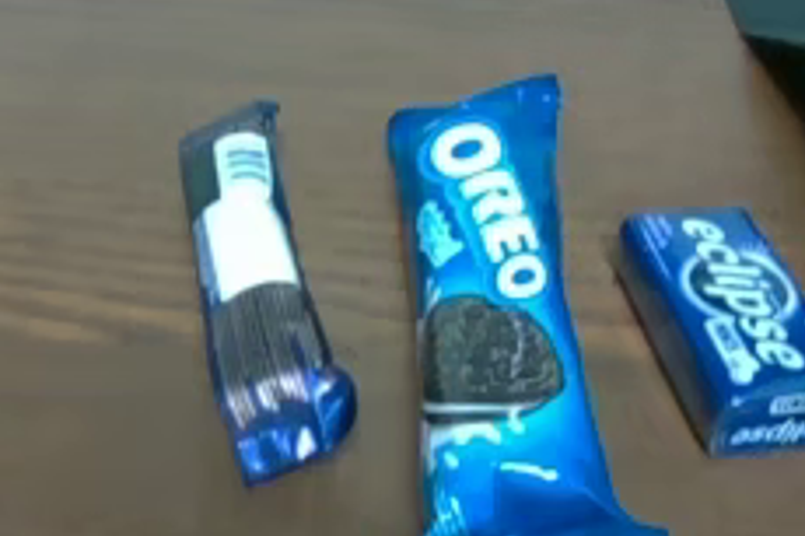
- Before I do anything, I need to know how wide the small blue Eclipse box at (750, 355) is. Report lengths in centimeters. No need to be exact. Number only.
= 4
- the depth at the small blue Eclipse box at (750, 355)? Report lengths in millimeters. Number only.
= 293
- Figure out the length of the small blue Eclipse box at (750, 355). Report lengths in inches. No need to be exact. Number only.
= 3
